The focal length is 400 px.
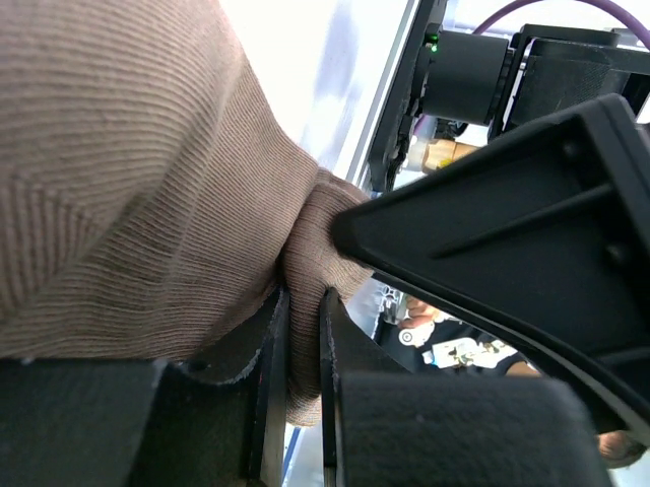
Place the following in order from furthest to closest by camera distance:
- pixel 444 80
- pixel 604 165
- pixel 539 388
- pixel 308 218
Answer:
pixel 444 80 → pixel 308 218 → pixel 604 165 → pixel 539 388

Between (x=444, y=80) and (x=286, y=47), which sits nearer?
(x=286, y=47)

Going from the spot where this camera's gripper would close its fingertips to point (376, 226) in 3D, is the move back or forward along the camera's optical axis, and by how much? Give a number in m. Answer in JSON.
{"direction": "back", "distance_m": 0.018}

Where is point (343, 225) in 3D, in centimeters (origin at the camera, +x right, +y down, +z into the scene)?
(0.7, -0.7, 13.6)

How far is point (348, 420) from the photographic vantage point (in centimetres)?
3.4

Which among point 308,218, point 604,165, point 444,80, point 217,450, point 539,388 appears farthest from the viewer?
point 444,80

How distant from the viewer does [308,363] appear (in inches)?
5.14

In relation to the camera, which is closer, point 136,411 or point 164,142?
point 136,411

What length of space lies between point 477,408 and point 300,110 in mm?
128

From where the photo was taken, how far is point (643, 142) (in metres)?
0.097

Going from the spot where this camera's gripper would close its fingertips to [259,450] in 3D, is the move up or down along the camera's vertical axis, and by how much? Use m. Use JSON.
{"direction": "down", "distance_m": 0.021}

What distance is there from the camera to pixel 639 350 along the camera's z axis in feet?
0.314

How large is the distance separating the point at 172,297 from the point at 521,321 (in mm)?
91

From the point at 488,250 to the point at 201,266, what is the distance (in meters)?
0.082

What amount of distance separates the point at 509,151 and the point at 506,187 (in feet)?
0.035

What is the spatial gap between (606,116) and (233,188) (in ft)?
0.321

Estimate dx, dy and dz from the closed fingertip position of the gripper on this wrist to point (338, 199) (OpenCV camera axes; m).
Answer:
(0.012, -0.035, 0.000)

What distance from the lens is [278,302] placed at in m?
0.119

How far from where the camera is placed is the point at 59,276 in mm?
61

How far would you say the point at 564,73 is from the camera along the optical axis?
9.79 inches

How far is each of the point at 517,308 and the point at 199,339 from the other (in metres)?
0.091

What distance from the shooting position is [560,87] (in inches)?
9.92

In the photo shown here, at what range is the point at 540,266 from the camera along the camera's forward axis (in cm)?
11.2

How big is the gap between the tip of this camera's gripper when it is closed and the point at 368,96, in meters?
0.138

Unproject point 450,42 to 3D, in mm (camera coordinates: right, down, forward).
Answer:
(92, -148, 285)

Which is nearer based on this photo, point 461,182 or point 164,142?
point 164,142

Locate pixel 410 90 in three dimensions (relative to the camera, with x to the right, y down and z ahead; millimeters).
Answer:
(65, -115, 294)
